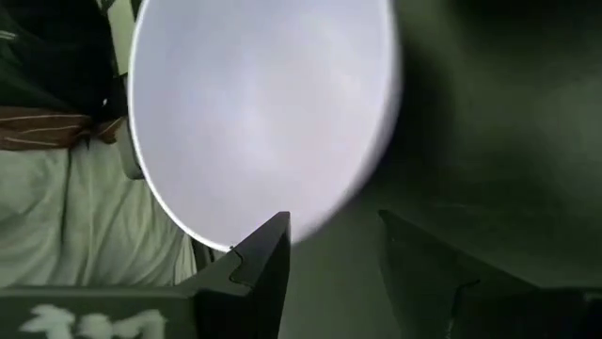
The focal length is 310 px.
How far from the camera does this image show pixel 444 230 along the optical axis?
158 millimetres

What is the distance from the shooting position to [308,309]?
213 mm

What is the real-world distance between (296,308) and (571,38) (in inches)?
8.48

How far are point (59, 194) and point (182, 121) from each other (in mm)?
468

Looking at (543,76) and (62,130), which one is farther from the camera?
(62,130)

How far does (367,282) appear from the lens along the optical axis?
0.611 feet

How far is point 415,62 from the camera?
6.32 inches

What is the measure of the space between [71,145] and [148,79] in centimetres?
50.3

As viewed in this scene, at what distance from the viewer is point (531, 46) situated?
0.13 meters

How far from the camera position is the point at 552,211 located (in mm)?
133

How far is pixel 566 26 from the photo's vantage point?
0.414 feet

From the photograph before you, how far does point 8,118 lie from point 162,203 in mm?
563

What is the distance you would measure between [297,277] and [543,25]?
0.642 feet

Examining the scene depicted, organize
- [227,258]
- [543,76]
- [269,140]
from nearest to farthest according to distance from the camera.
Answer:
[227,258] < [543,76] < [269,140]

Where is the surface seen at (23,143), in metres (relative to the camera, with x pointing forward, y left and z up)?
(0.511, 0.476, 0.047)

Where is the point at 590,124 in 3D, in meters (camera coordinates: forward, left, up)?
(0.124, -0.119, 0.019)

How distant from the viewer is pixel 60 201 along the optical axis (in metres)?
0.50

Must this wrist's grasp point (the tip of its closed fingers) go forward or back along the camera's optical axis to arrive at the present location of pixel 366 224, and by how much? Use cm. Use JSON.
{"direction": "forward", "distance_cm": 7.4}

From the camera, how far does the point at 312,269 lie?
0.684ft

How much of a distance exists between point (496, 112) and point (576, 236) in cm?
6.3

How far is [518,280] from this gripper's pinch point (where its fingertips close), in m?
0.06

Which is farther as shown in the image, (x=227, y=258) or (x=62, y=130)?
(x=62, y=130)

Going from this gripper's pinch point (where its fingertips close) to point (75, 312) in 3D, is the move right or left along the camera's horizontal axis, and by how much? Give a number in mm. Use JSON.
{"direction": "left", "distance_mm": 37}

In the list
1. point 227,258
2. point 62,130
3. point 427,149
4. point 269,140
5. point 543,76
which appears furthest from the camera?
point 62,130

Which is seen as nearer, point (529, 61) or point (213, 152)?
point (529, 61)

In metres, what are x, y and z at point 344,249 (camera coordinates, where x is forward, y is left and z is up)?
(0.193, -0.027, -0.050)

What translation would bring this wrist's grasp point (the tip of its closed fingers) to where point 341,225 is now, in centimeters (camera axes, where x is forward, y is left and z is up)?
(8.4, -1.5, -1.6)
